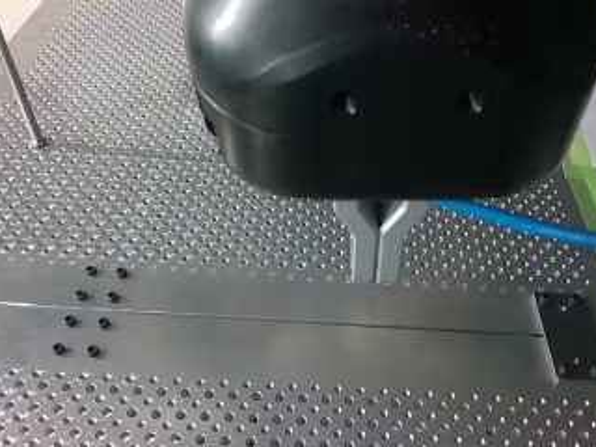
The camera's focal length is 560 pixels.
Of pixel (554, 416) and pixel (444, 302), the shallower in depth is pixel (554, 416).
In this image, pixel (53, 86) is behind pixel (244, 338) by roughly 27.8 centimetres.
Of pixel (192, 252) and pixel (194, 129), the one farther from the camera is pixel (194, 129).
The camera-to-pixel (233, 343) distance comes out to 52.2 centimetres.
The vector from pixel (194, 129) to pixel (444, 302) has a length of 39.3 centimetres.
